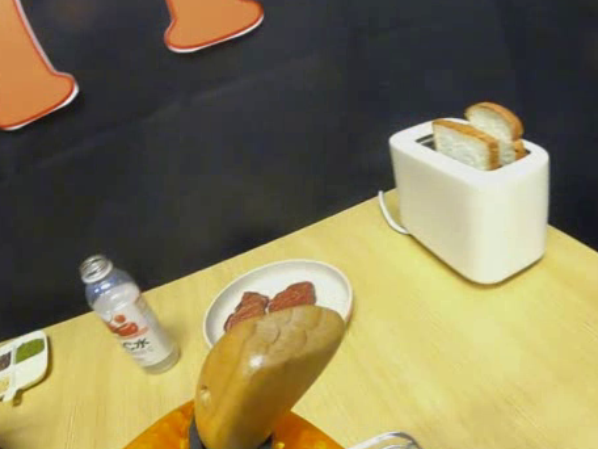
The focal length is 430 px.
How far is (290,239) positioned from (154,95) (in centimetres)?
35.1

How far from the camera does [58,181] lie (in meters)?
0.59

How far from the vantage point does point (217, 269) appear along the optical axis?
0.70 meters

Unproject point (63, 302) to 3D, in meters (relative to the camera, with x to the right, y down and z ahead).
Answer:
(-0.438, 0.173, 0.689)

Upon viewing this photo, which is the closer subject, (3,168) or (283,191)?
(3,168)

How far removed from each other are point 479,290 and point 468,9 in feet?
2.01

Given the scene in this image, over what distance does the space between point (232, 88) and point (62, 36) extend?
0.28m

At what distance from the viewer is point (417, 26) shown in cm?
67.6

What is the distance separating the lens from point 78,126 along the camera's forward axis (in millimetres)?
562

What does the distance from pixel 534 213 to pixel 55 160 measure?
67.5 cm

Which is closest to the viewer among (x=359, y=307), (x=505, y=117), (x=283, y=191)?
(x=505, y=117)

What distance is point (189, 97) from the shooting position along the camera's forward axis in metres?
0.61

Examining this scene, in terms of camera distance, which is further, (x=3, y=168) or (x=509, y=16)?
(x=509, y=16)

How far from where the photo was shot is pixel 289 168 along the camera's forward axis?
720 millimetres

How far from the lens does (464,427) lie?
12.75 inches

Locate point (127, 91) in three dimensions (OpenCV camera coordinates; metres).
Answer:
(-0.253, -0.231, 0.567)

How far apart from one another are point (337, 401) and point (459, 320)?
0.17 metres

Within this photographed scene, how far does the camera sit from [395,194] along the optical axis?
74.4cm

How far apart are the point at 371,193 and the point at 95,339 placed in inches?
23.04

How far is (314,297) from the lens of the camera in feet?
1.79

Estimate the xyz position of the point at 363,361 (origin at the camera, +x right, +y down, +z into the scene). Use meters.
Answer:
(0.076, 0.169, 0.436)

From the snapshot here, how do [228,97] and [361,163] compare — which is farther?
[361,163]

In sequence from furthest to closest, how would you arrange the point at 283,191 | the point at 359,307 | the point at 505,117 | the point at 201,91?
the point at 283,191
the point at 201,91
the point at 359,307
the point at 505,117
